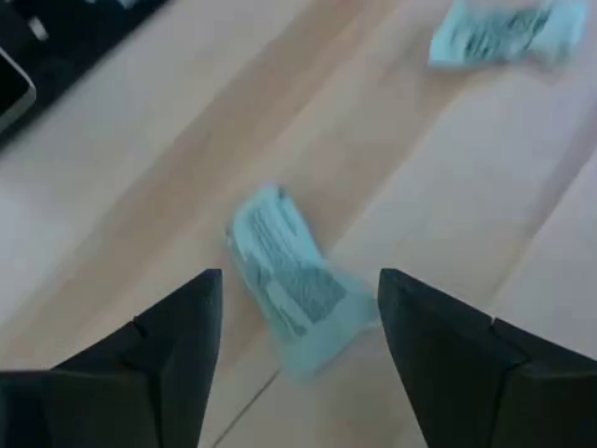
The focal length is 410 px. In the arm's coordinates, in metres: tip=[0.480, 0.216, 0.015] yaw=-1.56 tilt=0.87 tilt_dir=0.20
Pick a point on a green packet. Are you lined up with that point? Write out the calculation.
Green packet: pixel (316, 304)
Spot straight below the gripper: (315, 299)
Offset right in the picture ≈ 0.000 m
Offset up in the picture ≈ -0.001 m
Picture right, in the arm's axes = (cos(yaw), sin(yaw)) = (cos(-1.56), sin(-1.56)) = (0.011, -1.000)
Picture up, in the arm's axes = (-sin(yaw), cos(yaw)) = (1.000, 0.011)
Move = offset right × picture right + offset up × picture up = 0.000 × (0.011, -1.000) + (-0.001) × (1.000, 0.011) = (-0.001, 0.000) m
Goal = tip + move = (0.480, 0.216) + (-0.001, 0.000) = (0.479, 0.216) m
Distance to move = √((-0.001)² + 0.000²) = 0.001 m
Lined up (within 0.02 m)? 0.001 < 0.02, so yes
